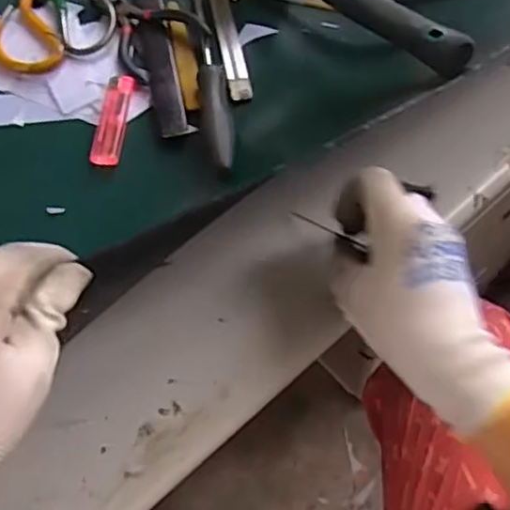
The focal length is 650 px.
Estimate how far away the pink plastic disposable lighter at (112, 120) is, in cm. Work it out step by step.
Opposite edges: (123, 74), (102, 167)
Physical span ≈ 7.2 cm
Span in pixels = √((123 - 102)² + (167 - 74)²) = 95 px
Depth = focal length × physical span / span in pixels = 650 × 7.2 / 95 = 49.3 cm
